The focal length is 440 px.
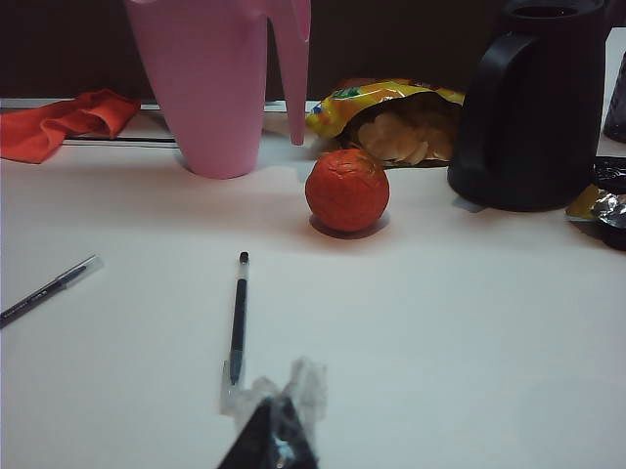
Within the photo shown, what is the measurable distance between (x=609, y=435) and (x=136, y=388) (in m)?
0.264

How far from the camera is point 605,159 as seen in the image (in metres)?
0.468

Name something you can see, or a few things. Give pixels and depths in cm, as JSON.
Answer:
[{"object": "pen", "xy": [237, 317], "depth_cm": 31.0}]

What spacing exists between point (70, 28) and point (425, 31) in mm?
523

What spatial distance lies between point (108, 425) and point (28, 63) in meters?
0.698

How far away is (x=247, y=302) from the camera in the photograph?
1.082 feet

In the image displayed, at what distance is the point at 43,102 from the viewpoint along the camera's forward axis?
755 millimetres

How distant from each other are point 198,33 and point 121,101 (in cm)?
36.0

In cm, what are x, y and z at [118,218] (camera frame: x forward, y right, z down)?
(44.2, -19.8, -1.5)

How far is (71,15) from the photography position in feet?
2.165

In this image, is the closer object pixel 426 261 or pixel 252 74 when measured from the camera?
pixel 426 261

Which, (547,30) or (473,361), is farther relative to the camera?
(547,30)

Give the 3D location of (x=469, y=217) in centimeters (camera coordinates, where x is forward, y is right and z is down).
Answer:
(41.8, 14.2, -1.5)

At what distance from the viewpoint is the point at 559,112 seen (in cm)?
37.5

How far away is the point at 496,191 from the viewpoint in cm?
41.4

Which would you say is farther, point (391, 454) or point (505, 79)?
point (505, 79)

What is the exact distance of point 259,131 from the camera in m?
0.507

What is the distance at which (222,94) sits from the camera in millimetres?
442
